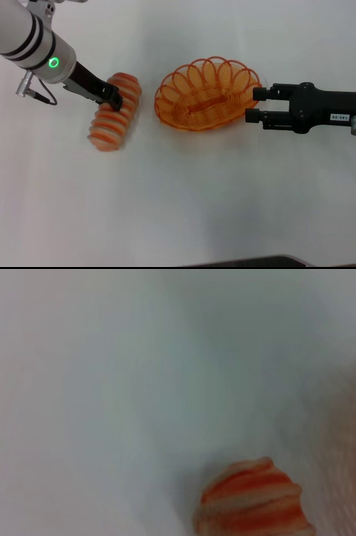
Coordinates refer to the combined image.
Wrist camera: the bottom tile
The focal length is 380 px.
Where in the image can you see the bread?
[253,511]

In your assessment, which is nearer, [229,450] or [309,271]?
[229,450]

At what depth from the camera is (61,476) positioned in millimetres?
209

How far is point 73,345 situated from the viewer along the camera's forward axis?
9.25 inches

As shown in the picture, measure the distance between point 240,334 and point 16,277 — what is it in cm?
15.0

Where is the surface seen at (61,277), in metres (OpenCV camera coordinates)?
(-0.076, -0.081, 0.248)

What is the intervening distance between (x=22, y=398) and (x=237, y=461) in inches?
5.19

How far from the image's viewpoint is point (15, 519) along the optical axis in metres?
0.198

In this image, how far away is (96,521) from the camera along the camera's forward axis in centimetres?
20.5

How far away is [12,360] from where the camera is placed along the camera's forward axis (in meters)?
0.224

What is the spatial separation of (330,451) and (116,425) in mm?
138

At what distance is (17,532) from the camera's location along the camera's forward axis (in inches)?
7.71

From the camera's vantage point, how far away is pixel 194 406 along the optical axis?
9.38 inches

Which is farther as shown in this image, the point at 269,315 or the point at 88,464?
the point at 269,315

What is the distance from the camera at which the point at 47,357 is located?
9.03 inches

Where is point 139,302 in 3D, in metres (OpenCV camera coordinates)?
(-0.026, -0.067, 0.254)
